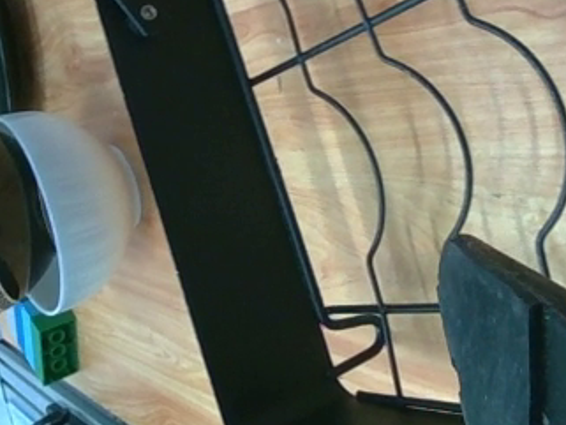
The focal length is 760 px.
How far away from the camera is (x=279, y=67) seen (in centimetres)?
29.6

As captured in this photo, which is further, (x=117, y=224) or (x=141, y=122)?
(x=117, y=224)

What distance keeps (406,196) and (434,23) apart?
6.3 centimetres

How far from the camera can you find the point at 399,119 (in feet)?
0.86

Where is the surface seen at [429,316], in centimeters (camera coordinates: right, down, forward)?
(5.2, 3.7, 28.1)

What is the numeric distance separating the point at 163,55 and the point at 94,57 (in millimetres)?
200

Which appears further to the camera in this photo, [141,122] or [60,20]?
[60,20]

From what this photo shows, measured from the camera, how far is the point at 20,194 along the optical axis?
1.281ft

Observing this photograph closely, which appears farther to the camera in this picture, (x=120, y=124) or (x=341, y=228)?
(x=120, y=124)

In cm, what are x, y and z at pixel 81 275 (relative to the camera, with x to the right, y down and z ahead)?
(-10.9, 3.4, 40.7)

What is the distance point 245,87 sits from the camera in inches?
10.89

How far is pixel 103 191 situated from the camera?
1.338ft

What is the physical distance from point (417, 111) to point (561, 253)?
0.06 metres

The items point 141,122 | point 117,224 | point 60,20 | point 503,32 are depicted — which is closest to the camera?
point 503,32

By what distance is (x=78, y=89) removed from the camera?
0.48 metres

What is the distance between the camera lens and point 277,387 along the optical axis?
27.4cm

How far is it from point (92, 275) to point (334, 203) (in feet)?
0.56

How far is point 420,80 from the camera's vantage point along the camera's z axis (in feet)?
0.81

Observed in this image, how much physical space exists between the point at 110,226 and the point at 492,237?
0.23 meters

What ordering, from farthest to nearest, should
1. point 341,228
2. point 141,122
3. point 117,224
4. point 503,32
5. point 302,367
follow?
point 117,224 → point 341,228 → point 302,367 → point 141,122 → point 503,32

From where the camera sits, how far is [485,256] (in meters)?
0.13

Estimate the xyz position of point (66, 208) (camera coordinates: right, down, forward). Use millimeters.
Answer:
(-113, -2, 389)

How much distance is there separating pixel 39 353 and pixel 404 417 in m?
0.44
